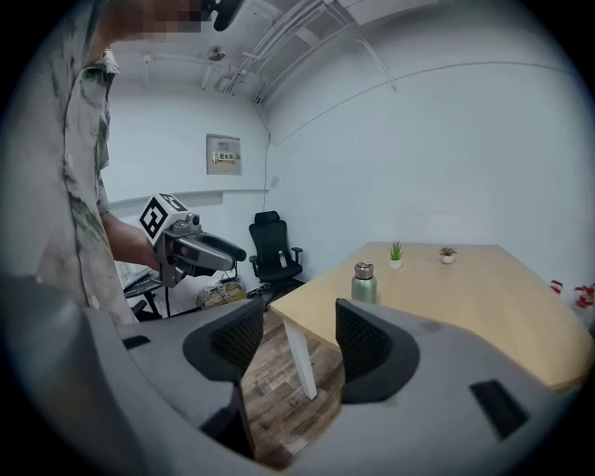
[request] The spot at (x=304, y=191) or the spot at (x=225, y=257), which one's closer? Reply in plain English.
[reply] Comparing how far the spot at (x=225, y=257) and the spot at (x=304, y=191) are from the camera, the nearer is the spot at (x=225, y=257).
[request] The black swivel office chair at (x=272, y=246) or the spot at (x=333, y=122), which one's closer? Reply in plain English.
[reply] Comparing how far the spot at (x=333, y=122) and the black swivel office chair at (x=272, y=246) are from the camera, the nearer is the spot at (x=333, y=122).
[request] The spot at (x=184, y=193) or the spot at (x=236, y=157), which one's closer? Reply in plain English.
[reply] Comparing how far the spot at (x=236, y=157) and the spot at (x=184, y=193) are from the camera, the nearer is the spot at (x=184, y=193).
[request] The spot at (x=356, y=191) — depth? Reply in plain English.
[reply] The photo places the spot at (x=356, y=191) at a depth of 1.21 meters.
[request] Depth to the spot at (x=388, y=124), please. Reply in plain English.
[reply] Looking through the camera, the spot at (x=388, y=124) is about 0.86 meters away.
